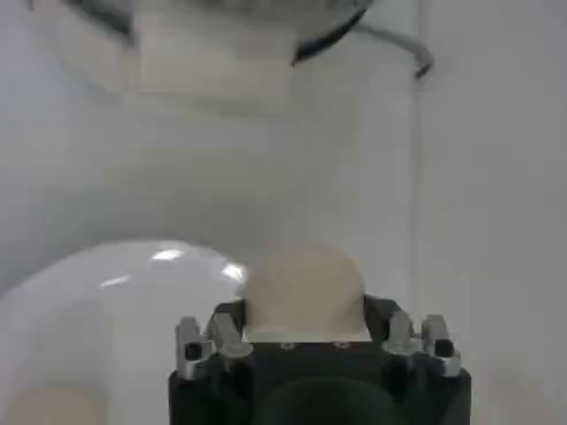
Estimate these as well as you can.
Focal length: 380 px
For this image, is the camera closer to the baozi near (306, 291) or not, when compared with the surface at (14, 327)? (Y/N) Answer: Y
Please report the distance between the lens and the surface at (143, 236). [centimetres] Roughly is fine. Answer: Approx. 35 centimetres
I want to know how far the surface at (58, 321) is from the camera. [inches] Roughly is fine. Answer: Approx. 13 inches
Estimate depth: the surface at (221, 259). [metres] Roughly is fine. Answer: Approx. 0.36 metres
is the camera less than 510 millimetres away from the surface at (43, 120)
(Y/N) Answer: Y
